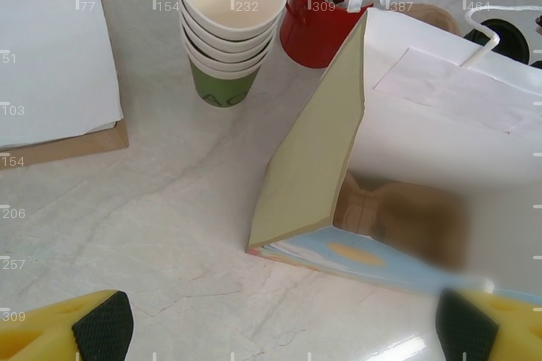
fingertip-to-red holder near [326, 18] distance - 35.5 cm
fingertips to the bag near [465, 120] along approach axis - 16.7 cm
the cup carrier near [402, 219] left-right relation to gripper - right
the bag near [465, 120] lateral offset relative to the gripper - right 12.8 cm
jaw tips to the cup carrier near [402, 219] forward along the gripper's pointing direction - 26.9 cm
